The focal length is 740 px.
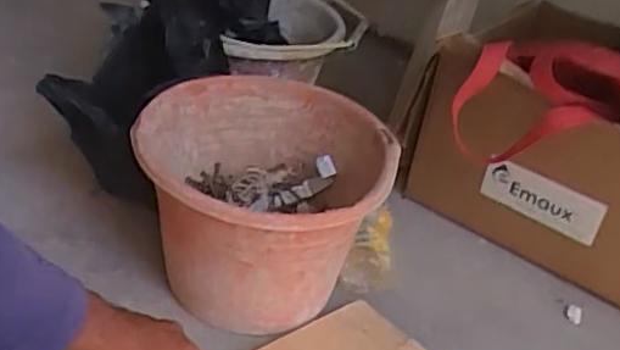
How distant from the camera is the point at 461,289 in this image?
0.90 metres

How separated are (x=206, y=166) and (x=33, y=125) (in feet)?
1.20

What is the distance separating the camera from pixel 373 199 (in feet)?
2.26

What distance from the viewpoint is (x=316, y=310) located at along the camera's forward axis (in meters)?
0.80

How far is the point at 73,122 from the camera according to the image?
0.82 meters

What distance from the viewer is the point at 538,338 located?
86.0 cm

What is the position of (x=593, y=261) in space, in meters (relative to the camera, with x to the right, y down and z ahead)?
(0.342, 0.105, 0.919)

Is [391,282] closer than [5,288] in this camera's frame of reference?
No

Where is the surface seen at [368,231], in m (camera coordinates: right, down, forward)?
(0.068, 0.065, 0.870)

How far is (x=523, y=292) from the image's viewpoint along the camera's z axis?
0.92 meters

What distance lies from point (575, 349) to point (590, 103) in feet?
0.91

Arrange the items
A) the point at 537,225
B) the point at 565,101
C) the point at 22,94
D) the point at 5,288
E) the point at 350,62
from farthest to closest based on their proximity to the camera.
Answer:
the point at 350,62, the point at 22,94, the point at 537,225, the point at 565,101, the point at 5,288

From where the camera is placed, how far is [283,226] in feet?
2.16

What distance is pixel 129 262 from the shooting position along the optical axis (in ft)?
2.79

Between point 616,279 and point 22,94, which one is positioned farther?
point 22,94

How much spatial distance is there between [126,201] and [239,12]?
282 millimetres

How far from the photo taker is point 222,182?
2.867 feet

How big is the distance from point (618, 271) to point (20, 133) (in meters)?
0.85

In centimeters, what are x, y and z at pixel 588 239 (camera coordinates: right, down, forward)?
(33.4, 7.8, 91.3)

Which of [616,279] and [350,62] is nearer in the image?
[616,279]

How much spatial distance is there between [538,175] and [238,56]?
0.39 m

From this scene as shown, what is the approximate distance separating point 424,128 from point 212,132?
0.31 metres

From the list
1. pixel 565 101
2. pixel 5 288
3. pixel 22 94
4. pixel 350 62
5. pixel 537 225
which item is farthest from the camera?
pixel 350 62
